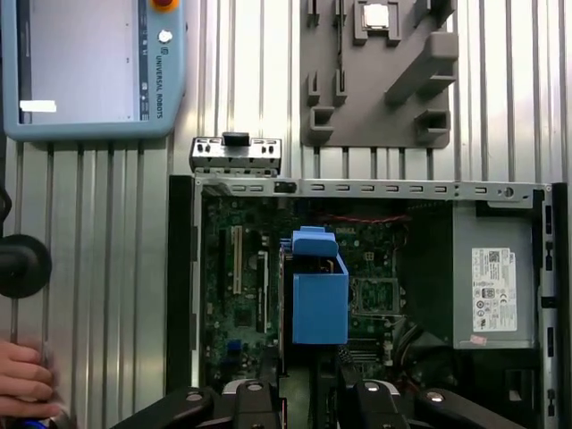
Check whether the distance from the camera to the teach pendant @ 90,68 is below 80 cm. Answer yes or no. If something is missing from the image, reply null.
Yes.
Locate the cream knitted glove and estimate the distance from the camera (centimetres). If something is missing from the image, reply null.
null
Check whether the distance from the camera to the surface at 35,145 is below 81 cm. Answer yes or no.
Yes.
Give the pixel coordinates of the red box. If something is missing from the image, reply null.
null
